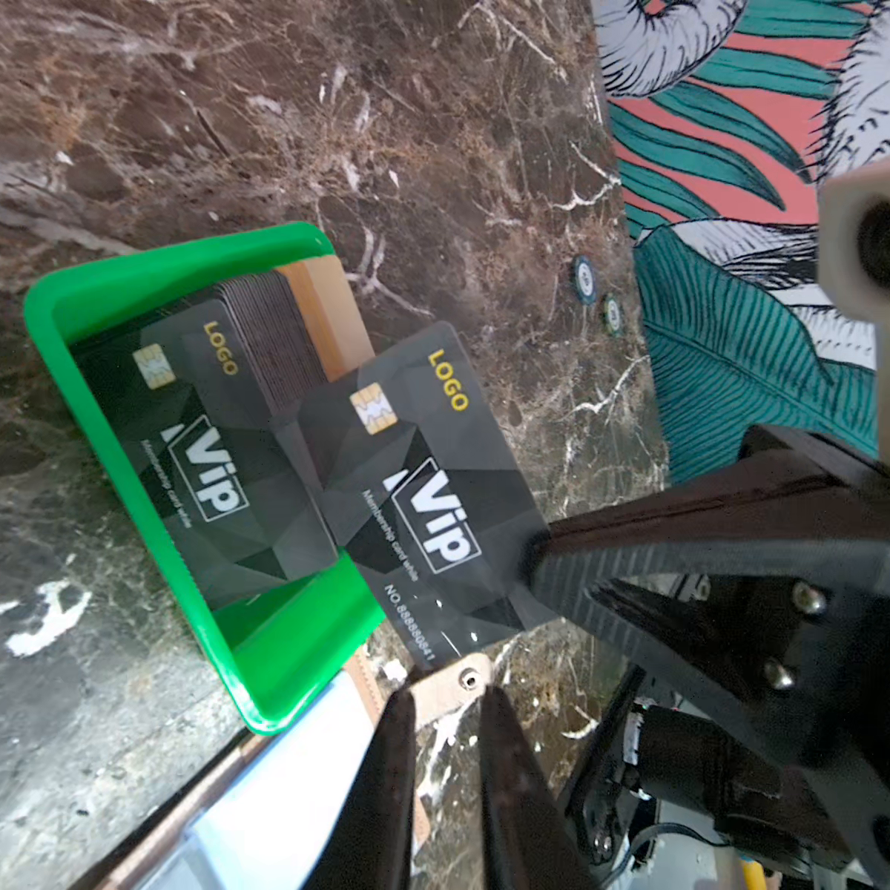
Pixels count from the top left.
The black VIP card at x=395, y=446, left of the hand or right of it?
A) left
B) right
A
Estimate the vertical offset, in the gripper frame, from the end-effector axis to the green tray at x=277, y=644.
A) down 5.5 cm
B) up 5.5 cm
A
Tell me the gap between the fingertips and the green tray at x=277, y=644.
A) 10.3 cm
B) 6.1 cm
A
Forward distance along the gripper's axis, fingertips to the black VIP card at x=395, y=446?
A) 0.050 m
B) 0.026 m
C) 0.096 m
A
